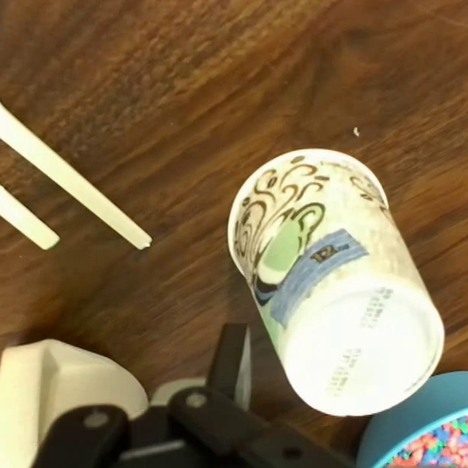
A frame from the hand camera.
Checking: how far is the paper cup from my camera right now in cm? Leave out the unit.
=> 20.1
